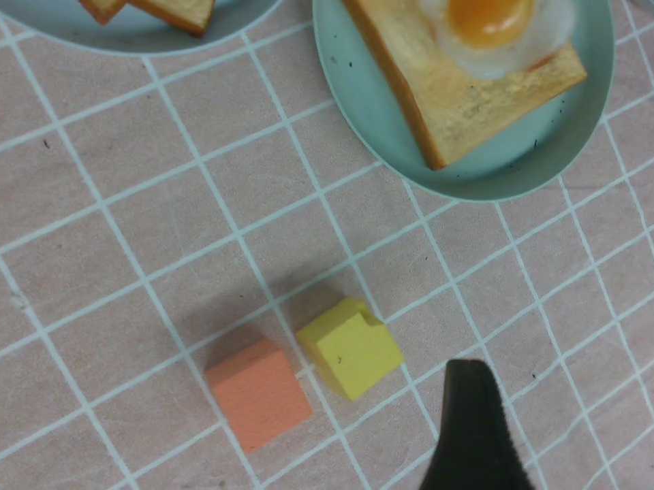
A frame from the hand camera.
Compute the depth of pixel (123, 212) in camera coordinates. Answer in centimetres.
29.6 centimetres.
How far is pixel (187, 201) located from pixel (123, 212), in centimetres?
2.9 centimetres.
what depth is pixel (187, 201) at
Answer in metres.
0.304 metres.
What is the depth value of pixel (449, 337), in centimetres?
34.8 centimetres.
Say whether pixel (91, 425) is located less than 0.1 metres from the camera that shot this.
Nope.
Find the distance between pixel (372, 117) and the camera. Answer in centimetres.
33.1 centimetres.
